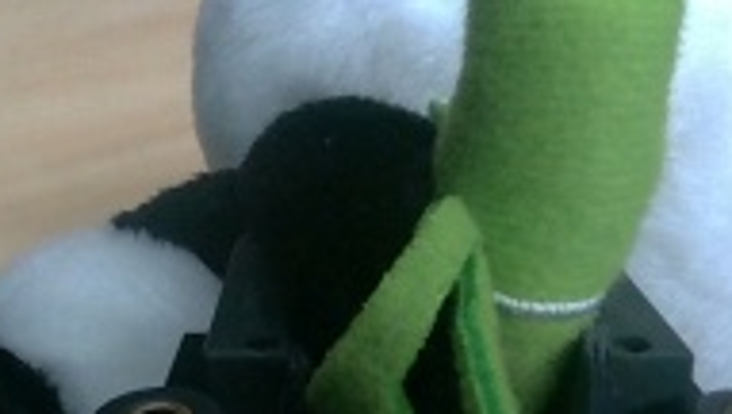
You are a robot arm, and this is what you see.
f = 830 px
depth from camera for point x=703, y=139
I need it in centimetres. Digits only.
9.9
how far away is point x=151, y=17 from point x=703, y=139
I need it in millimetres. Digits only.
347
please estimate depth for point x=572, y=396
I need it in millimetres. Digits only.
81
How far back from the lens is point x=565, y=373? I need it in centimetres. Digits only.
8.2
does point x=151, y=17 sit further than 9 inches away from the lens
Yes
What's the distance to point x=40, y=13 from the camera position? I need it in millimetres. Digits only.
392
